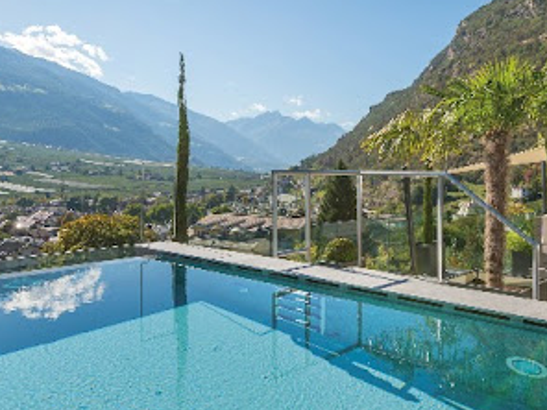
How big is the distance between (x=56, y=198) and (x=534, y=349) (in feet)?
45.5

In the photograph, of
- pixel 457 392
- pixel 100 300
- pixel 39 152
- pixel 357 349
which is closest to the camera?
pixel 457 392

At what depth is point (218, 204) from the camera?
37.6ft

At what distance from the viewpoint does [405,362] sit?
4.13 meters

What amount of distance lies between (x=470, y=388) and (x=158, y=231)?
673 cm

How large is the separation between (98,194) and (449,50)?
36664mm

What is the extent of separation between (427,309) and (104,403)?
8.79 feet

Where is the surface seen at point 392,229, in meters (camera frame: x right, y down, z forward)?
(1.62, 0.33, 7.55)

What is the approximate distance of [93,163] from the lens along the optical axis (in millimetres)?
34320

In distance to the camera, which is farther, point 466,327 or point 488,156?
point 488,156

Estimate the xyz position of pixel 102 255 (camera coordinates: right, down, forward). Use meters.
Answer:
(-2.31, 0.68, 8.09)

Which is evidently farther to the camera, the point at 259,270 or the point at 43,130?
the point at 43,130

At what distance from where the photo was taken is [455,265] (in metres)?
6.75

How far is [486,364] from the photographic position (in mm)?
3924

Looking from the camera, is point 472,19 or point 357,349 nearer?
point 357,349

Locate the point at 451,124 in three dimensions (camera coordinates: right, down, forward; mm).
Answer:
(2422, -1086, 7430)

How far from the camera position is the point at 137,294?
6.53 metres

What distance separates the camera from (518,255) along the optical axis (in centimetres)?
883

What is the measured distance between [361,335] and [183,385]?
4.96ft

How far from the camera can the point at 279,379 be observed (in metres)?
4.08

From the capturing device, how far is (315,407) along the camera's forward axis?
12.0 feet

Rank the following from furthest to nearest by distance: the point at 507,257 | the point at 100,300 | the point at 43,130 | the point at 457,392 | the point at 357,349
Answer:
1. the point at 43,130
2. the point at 507,257
3. the point at 100,300
4. the point at 357,349
5. the point at 457,392

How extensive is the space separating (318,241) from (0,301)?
3.58m
